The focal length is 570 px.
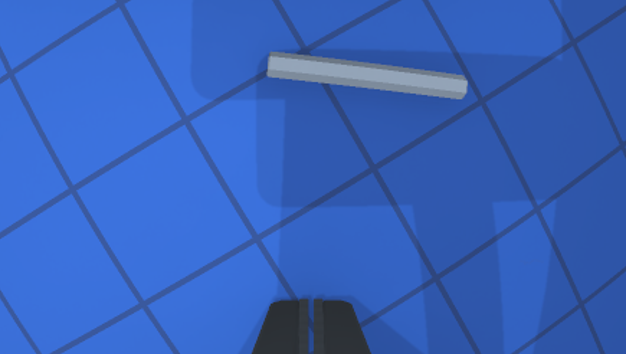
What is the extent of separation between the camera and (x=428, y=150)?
0.10 metres

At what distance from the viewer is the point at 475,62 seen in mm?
105

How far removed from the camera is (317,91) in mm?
102

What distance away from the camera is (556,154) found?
10.8 cm

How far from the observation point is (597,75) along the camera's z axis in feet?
0.35

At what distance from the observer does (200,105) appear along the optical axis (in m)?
0.10

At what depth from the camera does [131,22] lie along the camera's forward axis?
0.318 feet

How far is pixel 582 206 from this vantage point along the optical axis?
11.0cm

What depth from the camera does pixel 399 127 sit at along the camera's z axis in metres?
0.10
